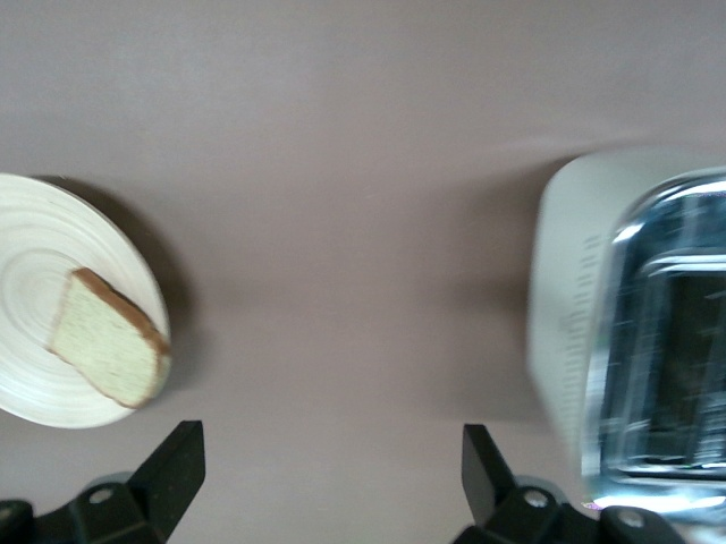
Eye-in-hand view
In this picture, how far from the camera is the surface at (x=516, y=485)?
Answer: The surface at (x=516, y=485) sits about 114 mm away.
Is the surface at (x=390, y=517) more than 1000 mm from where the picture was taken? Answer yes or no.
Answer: no
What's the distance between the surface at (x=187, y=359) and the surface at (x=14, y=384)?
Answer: My estimate is 228 mm.
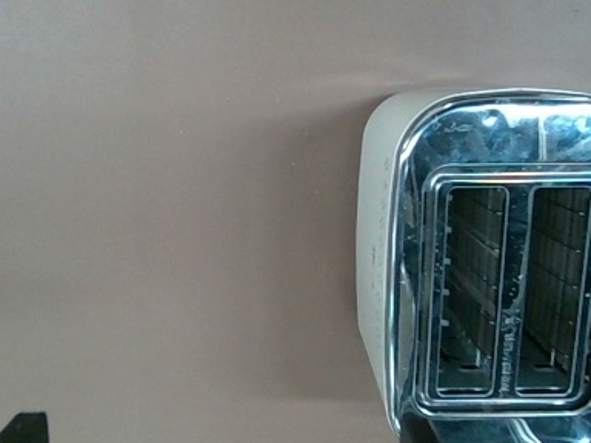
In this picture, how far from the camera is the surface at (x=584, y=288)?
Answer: The surface at (x=584, y=288) sits about 389 mm away.
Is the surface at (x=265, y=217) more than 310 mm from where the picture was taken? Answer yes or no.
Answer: yes
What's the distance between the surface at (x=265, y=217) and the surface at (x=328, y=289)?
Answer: My estimate is 92 mm.
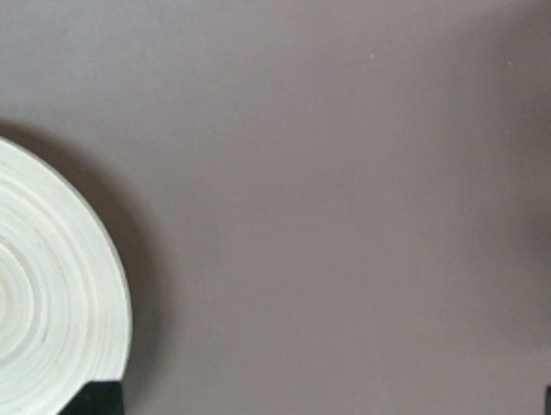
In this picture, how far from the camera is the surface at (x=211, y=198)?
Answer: The surface at (x=211, y=198) sits about 582 mm away.
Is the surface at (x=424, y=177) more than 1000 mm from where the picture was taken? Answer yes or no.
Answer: no
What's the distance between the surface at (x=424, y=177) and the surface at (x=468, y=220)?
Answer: My estimate is 49 mm.
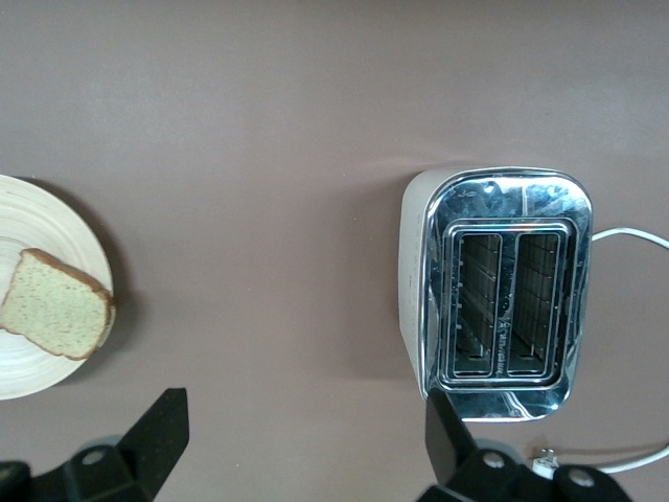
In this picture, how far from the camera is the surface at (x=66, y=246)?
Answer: The surface at (x=66, y=246) sits about 532 mm away.
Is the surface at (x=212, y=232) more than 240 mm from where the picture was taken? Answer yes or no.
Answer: yes
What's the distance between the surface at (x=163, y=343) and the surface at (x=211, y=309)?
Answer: My estimate is 91 mm.
